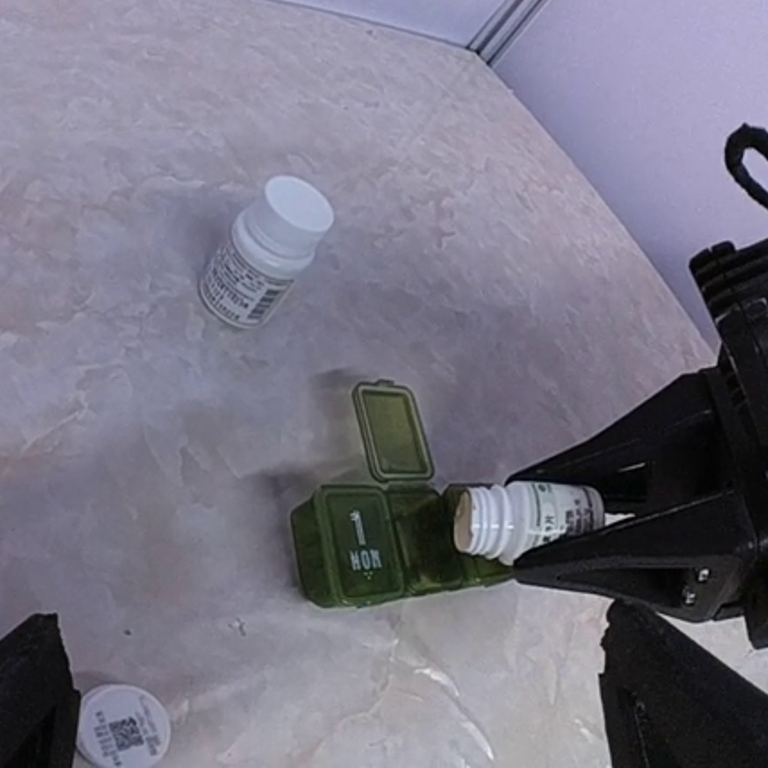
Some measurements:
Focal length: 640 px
Is the sign of range_to(the printed code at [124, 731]) minus range_to(the lid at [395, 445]) negative or positive?
Answer:
negative
If you set aside whichever of the small white bottle at [277, 234] and the printed code is farther from the camera, is the small white bottle at [277, 234] what remains?
Answer:
no
Would a small rightward shift of the gripper, as seen by the wrist camera, take it toward or away from the printed code?
Answer:
away from
If the small white bottle at [277, 234] is struck on the side facing away from the printed code, which way does it get knocked from the camera's view, right or left?
Answer:
left
Someone behind the camera is looking at the lid. Which way should they turn their head to see the small white bottle at [277, 234], left or right?
Answer:
left
If the items were numbered upward starting from the bottom of the picture, which of the printed code or the lid gets the smaller number?
Answer:
the printed code
